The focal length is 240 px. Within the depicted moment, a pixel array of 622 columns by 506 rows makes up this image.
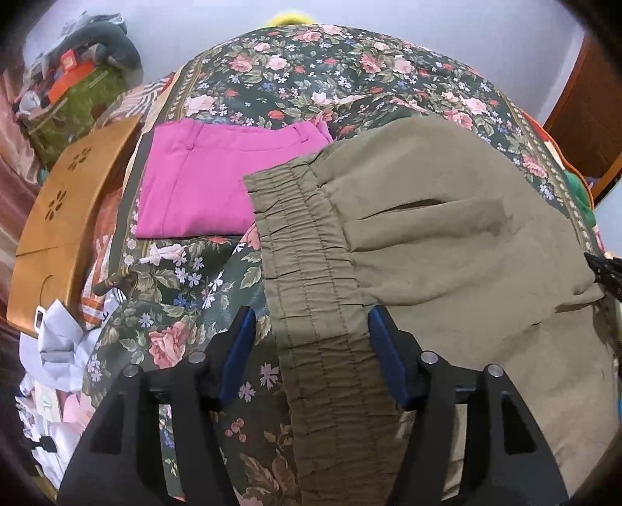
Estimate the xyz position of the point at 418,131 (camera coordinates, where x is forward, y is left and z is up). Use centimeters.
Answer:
(17.9, -9.5, 10.7)

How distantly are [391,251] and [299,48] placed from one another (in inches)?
19.10

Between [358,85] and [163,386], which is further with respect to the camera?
[358,85]

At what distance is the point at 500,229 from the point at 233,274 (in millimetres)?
195

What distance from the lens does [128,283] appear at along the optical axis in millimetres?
169

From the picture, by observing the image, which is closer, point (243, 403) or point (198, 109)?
point (243, 403)

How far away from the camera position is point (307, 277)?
12.6 cm

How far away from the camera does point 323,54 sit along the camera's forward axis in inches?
14.27

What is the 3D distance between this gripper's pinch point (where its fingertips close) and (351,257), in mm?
38

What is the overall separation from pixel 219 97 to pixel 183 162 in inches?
6.28

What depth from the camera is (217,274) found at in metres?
0.226

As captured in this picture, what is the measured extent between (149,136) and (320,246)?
0.329 meters

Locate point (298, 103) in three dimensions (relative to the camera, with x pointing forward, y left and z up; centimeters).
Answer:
(35.8, 2.4, 25.7)

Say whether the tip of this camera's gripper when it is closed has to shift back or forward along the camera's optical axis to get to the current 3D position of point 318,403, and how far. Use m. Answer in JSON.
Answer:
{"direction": "back", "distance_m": 0.036}

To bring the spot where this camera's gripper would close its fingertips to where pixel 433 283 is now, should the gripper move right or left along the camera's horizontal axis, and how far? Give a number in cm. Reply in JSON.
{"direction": "right", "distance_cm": 6.9}

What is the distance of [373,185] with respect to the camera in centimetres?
15.2

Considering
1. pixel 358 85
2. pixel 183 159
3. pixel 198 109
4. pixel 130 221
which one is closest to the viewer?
pixel 130 221

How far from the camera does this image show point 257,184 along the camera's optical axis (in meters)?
0.164

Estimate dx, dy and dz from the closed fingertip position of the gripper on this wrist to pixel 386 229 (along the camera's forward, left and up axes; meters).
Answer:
(0.005, -0.044, 0.048)

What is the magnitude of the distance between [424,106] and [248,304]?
36.9 centimetres

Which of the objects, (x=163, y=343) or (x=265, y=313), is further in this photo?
(x=163, y=343)

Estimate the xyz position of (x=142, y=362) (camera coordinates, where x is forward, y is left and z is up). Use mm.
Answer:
(156, 152, -99)

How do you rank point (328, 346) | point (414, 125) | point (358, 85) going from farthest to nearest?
point (358, 85), point (414, 125), point (328, 346)

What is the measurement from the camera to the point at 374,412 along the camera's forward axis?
3.52 inches

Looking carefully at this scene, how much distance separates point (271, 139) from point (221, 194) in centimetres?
11.3

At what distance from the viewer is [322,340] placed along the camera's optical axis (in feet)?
0.357

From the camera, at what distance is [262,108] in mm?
331
